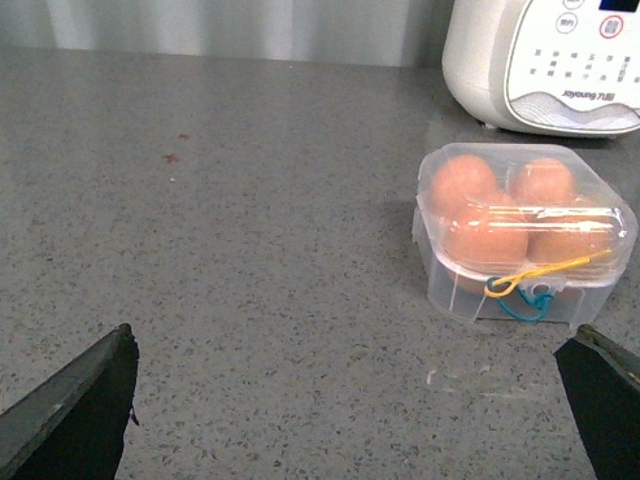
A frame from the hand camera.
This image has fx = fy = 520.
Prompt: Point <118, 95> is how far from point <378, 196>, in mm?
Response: 345

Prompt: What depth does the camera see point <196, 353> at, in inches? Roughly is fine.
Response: 10

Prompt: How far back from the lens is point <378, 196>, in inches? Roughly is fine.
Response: 16

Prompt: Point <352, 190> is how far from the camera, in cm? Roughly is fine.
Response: 40

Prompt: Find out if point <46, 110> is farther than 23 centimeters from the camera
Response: Yep.

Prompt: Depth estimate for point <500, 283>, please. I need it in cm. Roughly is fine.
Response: 26

